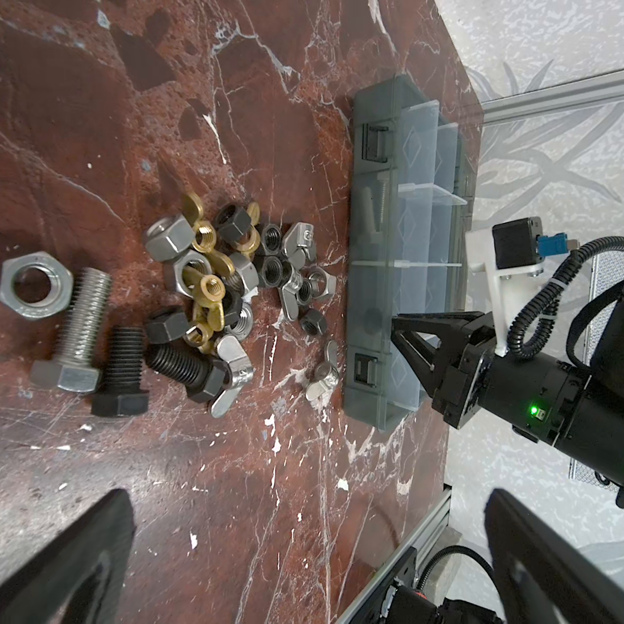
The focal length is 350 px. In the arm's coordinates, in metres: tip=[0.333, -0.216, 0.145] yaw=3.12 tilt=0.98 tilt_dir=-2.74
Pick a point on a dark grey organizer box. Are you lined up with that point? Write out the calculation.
Dark grey organizer box: pixel (387, 271)
Going straight down, the gripper lands at: (119, 412)
Offset right in the image: about 0.223 m
Offset up in the image: about 0.057 m
Image right, in the arm's axes = (cos(yaw), sin(yaw)) = (cos(3.12), sin(3.12)) = (-1.000, 0.022)
Image up, in the arm's axes = (-sin(yaw), cos(yaw)) = (-0.022, -1.000)
Move = offset right * image right + offset up * image up = 0.223 * (-1.000, 0.022) + 0.057 * (-0.022, -1.000) = (-0.224, -0.052) m
Goal = tip + move = (0.333, -0.216) + (-0.224, -0.052) = (0.109, -0.268) m
Length of the move = sqrt((-0.224)^2 + (-0.052)^2) = 0.230 m
Lined up (within 0.02 m)? 0.230 >= 0.02, so no
